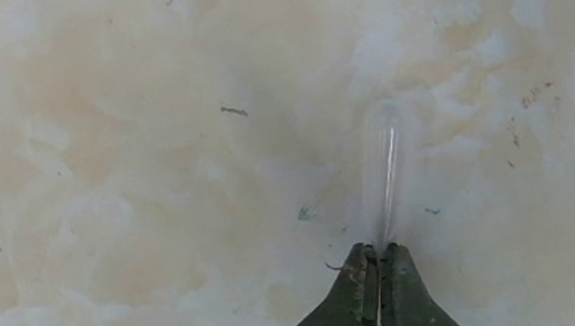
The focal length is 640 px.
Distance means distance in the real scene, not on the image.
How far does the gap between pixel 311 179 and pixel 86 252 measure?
66 mm

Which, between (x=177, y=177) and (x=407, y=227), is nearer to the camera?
(x=407, y=227)

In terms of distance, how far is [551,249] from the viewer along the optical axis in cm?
13.7

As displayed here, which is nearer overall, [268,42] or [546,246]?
[546,246]

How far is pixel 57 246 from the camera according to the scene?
7.20 inches

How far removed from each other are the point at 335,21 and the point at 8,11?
0.091m

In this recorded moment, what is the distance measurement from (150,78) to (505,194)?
93 mm

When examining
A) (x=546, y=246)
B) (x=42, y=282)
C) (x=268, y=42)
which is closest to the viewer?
(x=546, y=246)

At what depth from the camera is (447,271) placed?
5.74 inches

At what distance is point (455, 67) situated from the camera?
0.143m

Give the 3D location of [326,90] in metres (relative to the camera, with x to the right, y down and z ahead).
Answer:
(0.010, -0.017, 0.154)

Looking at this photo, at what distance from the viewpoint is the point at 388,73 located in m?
0.149

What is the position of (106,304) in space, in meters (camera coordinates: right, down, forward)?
(-0.047, 0.038, 0.179)

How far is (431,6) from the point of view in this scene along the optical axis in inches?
5.68

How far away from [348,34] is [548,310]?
7.9cm

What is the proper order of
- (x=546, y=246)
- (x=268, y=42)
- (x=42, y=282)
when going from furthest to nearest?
(x=42, y=282) → (x=268, y=42) → (x=546, y=246)

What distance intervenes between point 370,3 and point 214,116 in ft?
0.156

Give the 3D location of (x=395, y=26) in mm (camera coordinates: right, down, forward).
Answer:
(25, -32, 148)

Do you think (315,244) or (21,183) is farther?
(21,183)

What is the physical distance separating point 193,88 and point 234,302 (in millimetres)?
55

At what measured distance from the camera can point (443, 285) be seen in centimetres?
11.3

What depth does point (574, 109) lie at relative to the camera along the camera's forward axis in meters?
0.134

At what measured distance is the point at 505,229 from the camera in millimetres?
141
